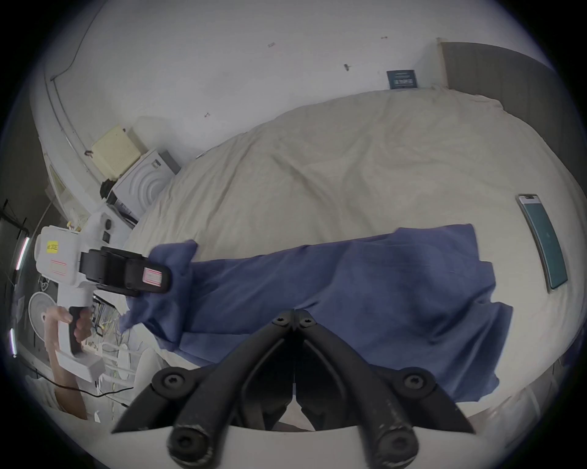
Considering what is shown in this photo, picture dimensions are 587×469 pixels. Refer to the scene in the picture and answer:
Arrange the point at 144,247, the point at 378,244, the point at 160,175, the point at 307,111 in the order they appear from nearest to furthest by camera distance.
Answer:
the point at 378,244 < the point at 144,247 < the point at 307,111 < the point at 160,175

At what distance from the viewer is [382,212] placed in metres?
0.208

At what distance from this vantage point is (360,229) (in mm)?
210

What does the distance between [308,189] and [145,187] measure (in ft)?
4.738

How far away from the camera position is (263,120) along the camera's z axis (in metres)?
0.986

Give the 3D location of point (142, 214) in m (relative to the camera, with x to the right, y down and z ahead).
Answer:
(-1.166, -0.157, 1.007)

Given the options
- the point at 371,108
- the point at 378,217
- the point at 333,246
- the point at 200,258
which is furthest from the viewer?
the point at 371,108

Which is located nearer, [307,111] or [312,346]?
[312,346]

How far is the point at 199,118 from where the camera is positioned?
3.261 ft

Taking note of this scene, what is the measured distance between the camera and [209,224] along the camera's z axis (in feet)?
1.205

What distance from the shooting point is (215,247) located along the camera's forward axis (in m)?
0.311

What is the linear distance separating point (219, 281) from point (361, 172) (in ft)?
0.860

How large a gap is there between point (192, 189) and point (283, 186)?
470mm

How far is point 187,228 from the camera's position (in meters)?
0.408

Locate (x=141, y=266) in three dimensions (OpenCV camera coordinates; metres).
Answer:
(-0.169, 0.035, 0.143)

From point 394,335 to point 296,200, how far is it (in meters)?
0.245

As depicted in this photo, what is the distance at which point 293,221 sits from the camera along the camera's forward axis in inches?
10.60

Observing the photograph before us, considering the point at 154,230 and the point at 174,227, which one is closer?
the point at 174,227

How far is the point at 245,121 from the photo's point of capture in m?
1.006

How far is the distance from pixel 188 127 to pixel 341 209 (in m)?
1.477

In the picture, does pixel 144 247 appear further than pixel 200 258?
Yes

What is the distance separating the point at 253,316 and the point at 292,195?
21.2cm

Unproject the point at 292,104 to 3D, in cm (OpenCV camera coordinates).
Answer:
(-0.4, -80.2, 87.4)
